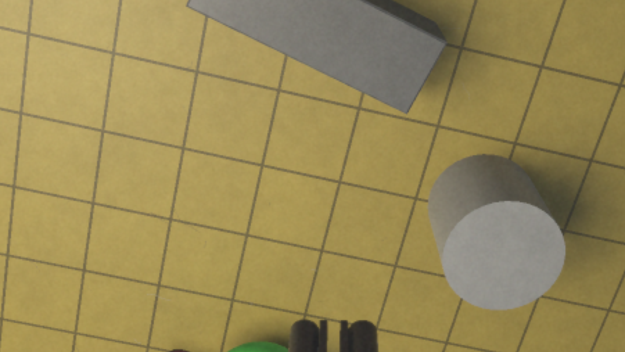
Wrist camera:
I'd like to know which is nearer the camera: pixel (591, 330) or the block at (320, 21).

the block at (320, 21)

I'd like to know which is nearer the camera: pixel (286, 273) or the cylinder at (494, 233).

the cylinder at (494, 233)

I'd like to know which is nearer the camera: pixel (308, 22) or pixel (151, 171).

pixel (308, 22)

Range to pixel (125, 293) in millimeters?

The camera is 508 millimeters from pixel (125, 293).

